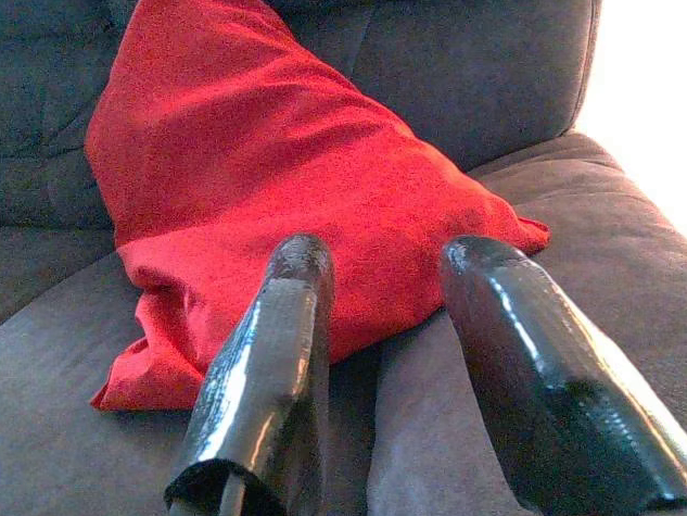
Which has the lower depth value, pixel x=257, y=343 or pixel x=633, y=238? Pixel x=257, y=343
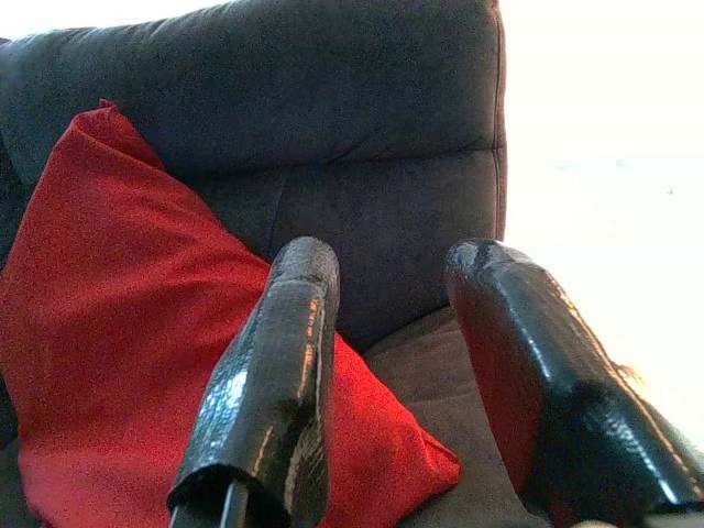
Which has the lower depth value, pixel x=204, y=179 or pixel x=420, y=382? Pixel x=420, y=382
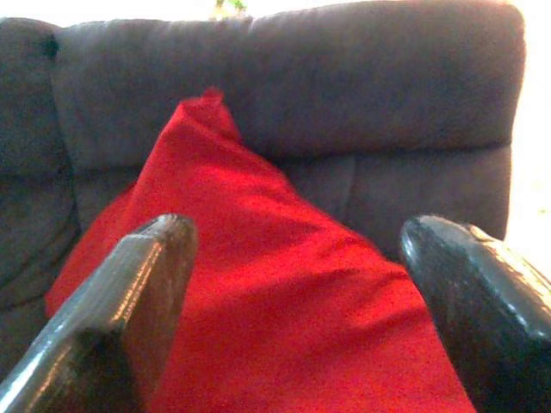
Which has the lower depth value, pixel x=224, y=272 or pixel x=280, y=123? Pixel x=224, y=272
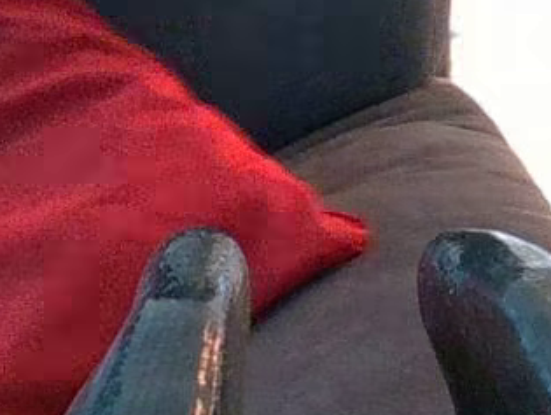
Which has the lower depth value, pixel x=39, y=289 or pixel x=326, y=46? Pixel x=39, y=289
